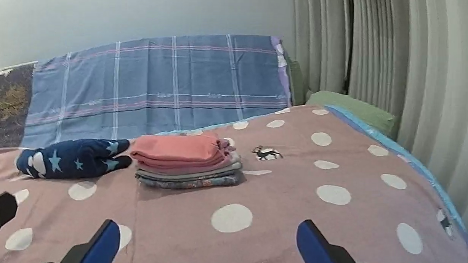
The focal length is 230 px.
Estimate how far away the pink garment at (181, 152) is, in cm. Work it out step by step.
True size ≈ 21.1 cm
Edge pixels: (130, 152), (227, 152)
Size in the image = 227 - 130 = 97 px
Depth = focal length · true size / size in the image = 230 · 21.1 / 97 = 50.0 cm
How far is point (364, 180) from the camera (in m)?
0.434
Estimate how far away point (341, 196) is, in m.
0.389
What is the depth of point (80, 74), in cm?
107.6
